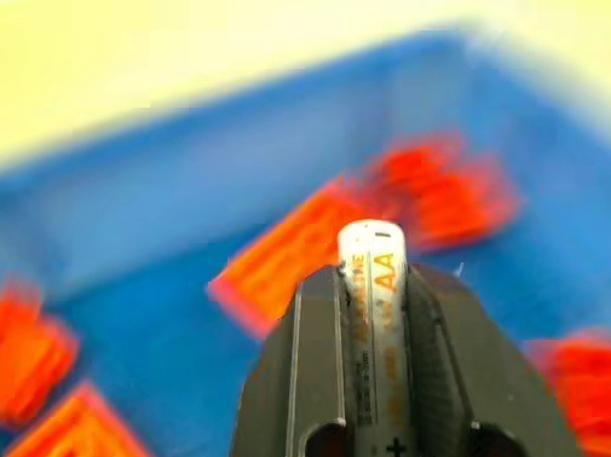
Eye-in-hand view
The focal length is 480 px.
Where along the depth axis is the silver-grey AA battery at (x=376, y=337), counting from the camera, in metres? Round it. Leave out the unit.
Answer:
0.08
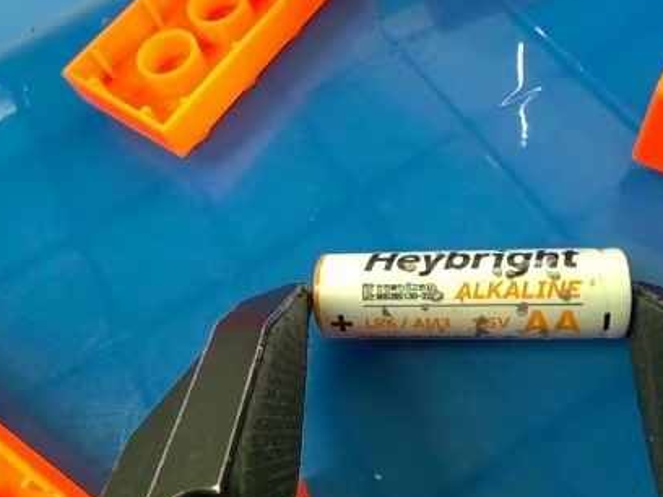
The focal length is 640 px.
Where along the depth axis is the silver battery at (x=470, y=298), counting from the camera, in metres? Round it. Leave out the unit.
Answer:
0.10
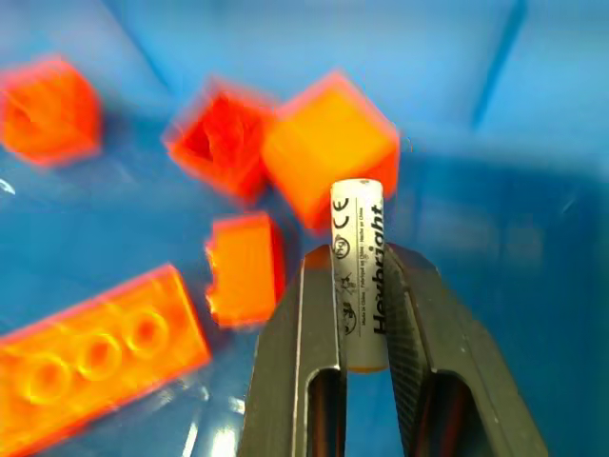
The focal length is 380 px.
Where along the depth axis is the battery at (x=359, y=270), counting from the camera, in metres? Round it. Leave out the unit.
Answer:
0.09
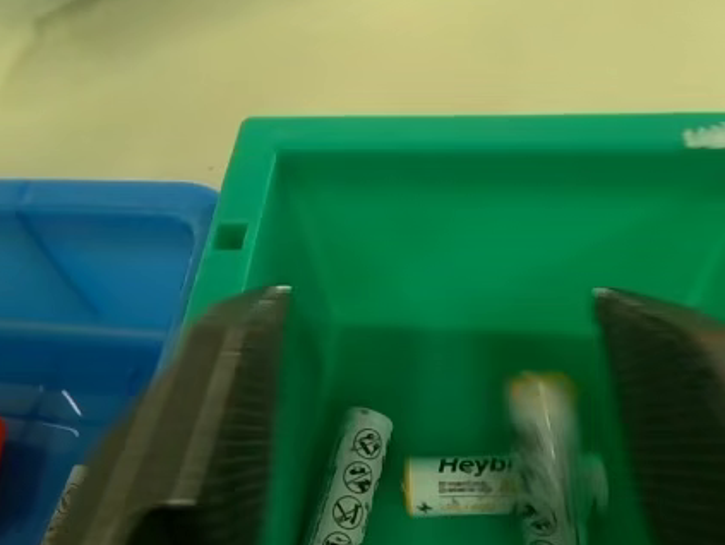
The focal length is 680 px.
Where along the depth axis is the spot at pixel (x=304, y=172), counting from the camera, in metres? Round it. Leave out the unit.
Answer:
0.16
